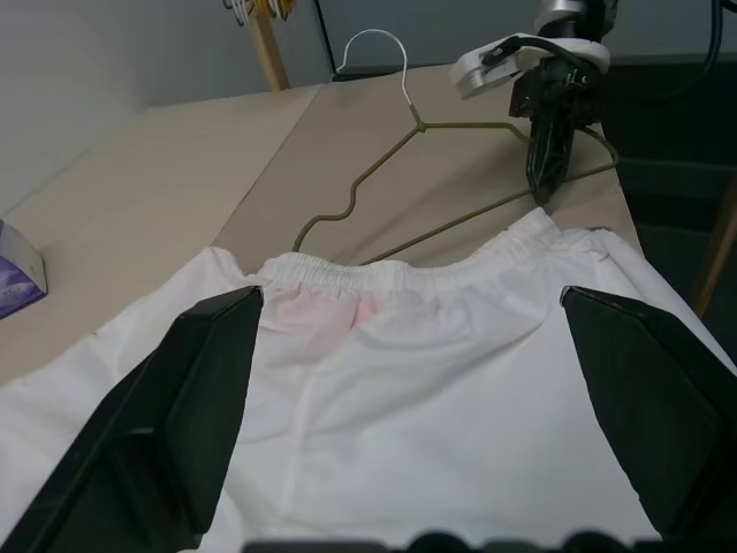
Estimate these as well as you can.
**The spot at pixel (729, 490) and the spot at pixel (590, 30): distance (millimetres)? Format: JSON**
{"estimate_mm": 389}

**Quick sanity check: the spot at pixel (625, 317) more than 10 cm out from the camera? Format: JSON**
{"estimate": false}

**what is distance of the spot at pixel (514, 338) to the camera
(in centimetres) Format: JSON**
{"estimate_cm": 27.8}

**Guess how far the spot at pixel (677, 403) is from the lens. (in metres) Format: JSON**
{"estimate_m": 0.066}

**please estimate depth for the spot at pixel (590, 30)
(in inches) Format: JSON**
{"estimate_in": 13.9}

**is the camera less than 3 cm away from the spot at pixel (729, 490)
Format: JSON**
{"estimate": false}

